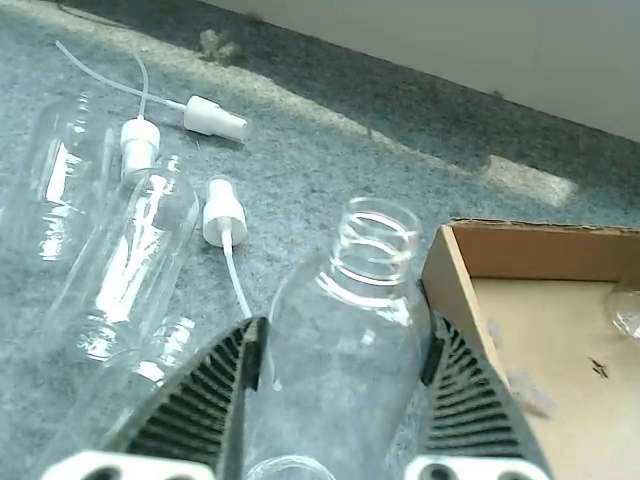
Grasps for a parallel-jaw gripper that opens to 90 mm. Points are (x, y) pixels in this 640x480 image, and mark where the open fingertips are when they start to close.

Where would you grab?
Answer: [[175, 112], [264, 144]]

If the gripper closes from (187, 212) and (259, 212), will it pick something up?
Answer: Yes

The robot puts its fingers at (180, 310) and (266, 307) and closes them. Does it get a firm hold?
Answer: No

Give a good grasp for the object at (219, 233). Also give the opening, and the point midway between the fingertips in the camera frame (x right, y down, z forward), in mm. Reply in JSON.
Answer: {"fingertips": [[181, 215], [262, 244]], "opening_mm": 48, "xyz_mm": [-60, -6, 246]}

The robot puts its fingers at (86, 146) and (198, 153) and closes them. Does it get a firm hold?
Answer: Yes

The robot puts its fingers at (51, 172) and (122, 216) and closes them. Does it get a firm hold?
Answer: No

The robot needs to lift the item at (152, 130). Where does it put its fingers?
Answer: [[101, 161], [178, 161]]

